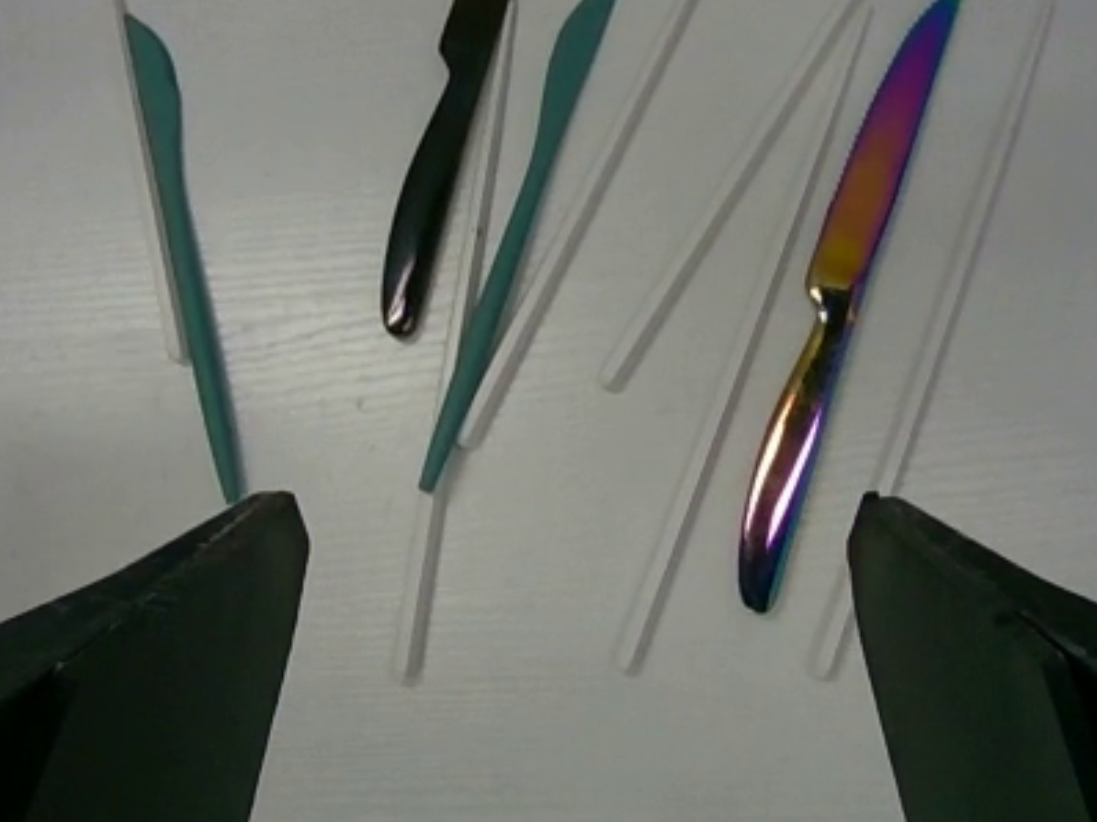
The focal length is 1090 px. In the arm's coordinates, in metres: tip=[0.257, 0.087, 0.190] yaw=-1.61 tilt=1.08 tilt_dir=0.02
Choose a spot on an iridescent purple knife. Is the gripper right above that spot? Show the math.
Iridescent purple knife: at (842, 277)
Spot straight below the gripper: (656, 571)
Gap right in the image ~ 0.061 m
Gap up in the image ~ 0.090 m
Image right, in the arm's axes = (cos(yaw), sin(yaw)) = (cos(-1.61), sin(-1.61)) = (-0.039, -0.999)
Image up, in the arm's axes = (-sin(yaw), cos(yaw)) = (0.999, -0.039)
Move = gap right * image right + gap up * image up = 0.061 * (-0.039, -0.999) + 0.090 * (0.999, -0.039) = (0.088, -0.064) m
Target = tip + move = (0.257, 0.087) + (0.088, -0.064) = (0.345, 0.023) m
Distance to move = sqrt(0.088**2 + (-0.064)**2) = 0.109 m
Lined up (within 0.02 m)? 0.109 >= 0.02, so no
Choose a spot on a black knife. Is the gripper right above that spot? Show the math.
Black knife: at (472, 64)
Spot straight below the gripper: (656, 571)
Gap right in the image ~ -0.059 m
Gap up in the image ~ 0.173 m
Image right, in the arm's axes = (cos(yaw), sin(yaw)) = (cos(-1.61), sin(-1.61)) = (-0.039, -0.999)
Image up, in the arm's axes = (-sin(yaw), cos(yaw)) = (0.999, -0.039)
Move = gap right * image right + gap up * image up = -0.059 * (-0.039, -0.999) + 0.173 * (0.999, -0.039) = (0.175, 0.052) m
Target = tip + move = (0.257, 0.087) + (0.175, 0.052) = (0.432, 0.139) m
Distance to move = sqrt(0.175**2 + 0.052**2) = 0.183 m
Lined up (within 0.02 m)? 0.183 >= 0.02, so no
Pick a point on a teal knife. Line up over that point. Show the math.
Teal knife: at (183, 235)
Spot straight below the gripper: (656, 571)
Gap right in the image ~ -0.161 m
Gap up in the image ~ 0.117 m
Image right, in the arm's axes = (cos(yaw), sin(yaw)) = (cos(-1.61), sin(-1.61)) = (-0.039, -0.999)
Image up, in the arm's axes = (-sin(yaw), cos(yaw)) = (0.999, -0.039)
Move = gap right * image right + gap up * image up = -0.161 * (-0.039, -0.999) + 0.117 * (0.999, -0.039) = (0.123, 0.156) m
Target = tip + move = (0.257, 0.087) + (0.123, 0.156) = (0.380, 0.243) m
Distance to move = sqrt(0.123**2 + 0.156**2) = 0.199 m
Lined up already (within 0.02 m)? 0.199 >= 0.02, so no
